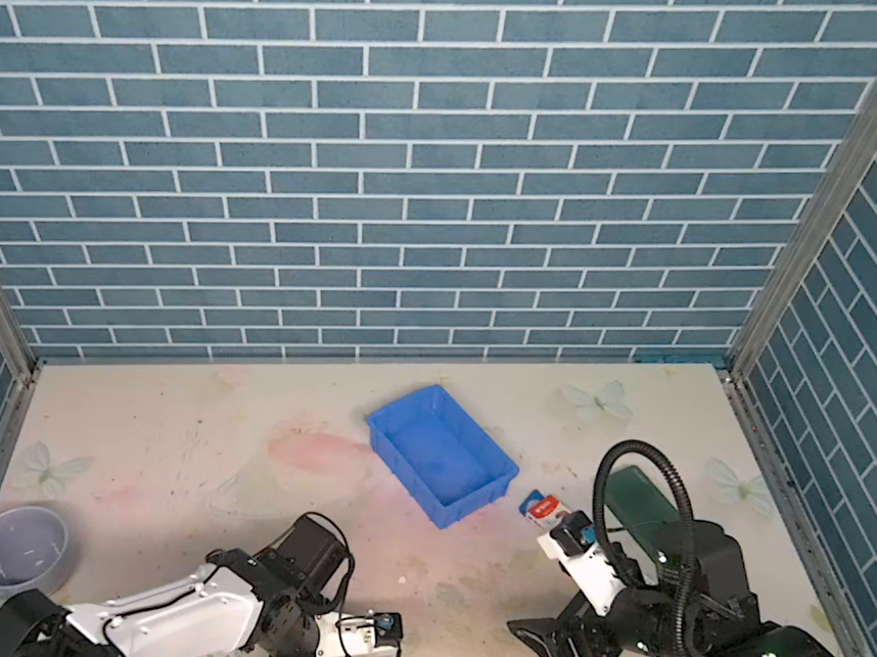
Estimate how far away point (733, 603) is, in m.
0.601
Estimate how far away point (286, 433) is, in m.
1.147
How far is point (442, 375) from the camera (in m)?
1.221
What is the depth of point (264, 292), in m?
1.166
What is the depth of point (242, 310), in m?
1.191
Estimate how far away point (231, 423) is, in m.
1.164
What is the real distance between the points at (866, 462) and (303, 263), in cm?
80.6
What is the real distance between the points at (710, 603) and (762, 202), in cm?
69.6
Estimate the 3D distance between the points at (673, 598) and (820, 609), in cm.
50.9
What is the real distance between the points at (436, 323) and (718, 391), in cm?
47.0
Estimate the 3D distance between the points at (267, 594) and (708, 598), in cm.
35.8
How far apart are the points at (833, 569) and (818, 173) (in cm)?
54.4
